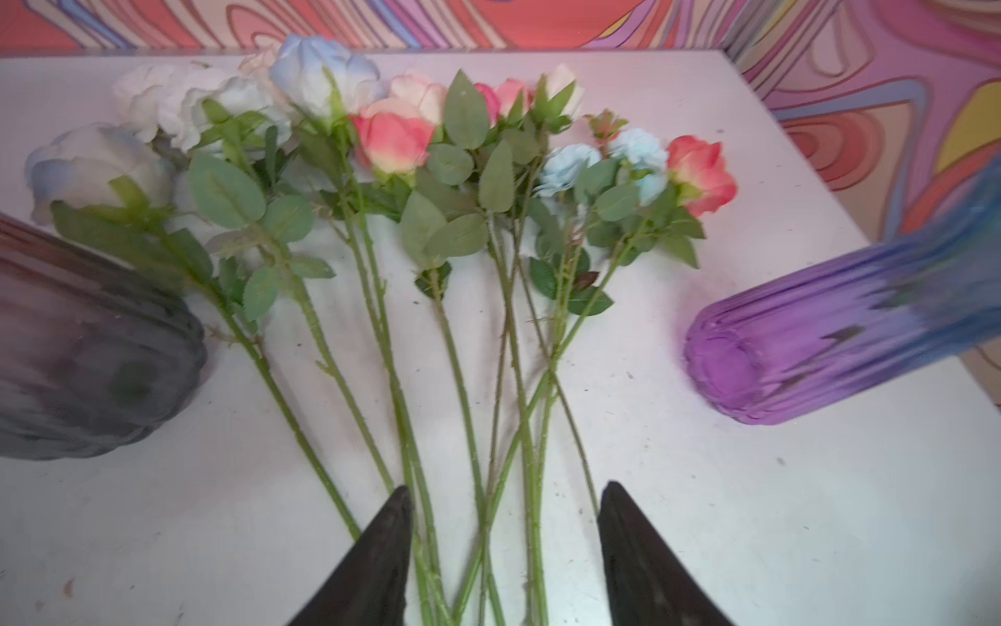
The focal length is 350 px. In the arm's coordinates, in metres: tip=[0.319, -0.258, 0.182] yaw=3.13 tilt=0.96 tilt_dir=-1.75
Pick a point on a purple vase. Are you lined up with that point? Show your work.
Purple vase: at (850, 322)
Spot straight below the gripper: (444, 503)
Offset right in the picture ≈ 0.228 m
Offset up in the picture ≈ 0.091 m
Picture right, in the arm's axes = (cos(yaw), sin(yaw)) = (cos(3.13), sin(3.13)) = (-1.000, 0.012)
Picture up, in the arm's axes = (-sin(yaw), cos(yaw)) = (-0.012, -1.000)
Move = offset right · picture right + offset up · picture up = 0.228 · (-1.000, 0.012) + 0.091 · (-0.012, -1.000) = (-0.229, -0.088) m
Target = tip + move = (0.319, -0.258) + (-0.229, -0.088) = (0.090, -0.346) m
Distance to move = √((-0.229)² + (-0.088)²) = 0.245 m
Lined up (within 0.02 m)? 0.245 ≥ 0.02, so no
